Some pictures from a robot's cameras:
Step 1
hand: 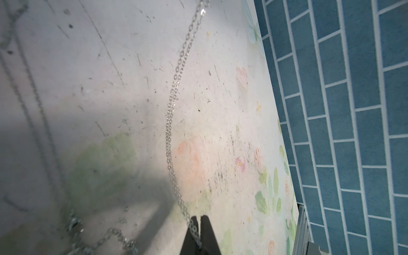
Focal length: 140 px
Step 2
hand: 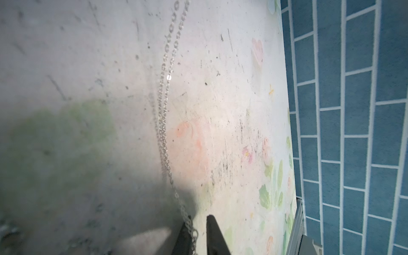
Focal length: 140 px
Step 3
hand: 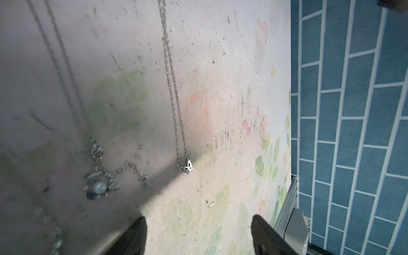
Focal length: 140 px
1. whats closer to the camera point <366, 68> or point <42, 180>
Point <42, 180>
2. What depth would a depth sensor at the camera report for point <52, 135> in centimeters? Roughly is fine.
~6 cm
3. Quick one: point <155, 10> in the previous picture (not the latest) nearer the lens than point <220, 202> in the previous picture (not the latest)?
Yes
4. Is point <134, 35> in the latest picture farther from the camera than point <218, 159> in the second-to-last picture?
No
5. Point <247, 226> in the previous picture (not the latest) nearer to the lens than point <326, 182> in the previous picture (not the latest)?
Yes
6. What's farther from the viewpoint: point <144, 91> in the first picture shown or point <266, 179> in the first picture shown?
Point <266, 179> in the first picture shown
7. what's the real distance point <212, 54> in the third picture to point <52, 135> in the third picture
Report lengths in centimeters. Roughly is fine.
~12 cm
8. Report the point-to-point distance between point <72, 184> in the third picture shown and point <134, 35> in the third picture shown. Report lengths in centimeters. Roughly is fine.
~8 cm
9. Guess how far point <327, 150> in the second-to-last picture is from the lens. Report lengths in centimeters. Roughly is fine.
~35 cm
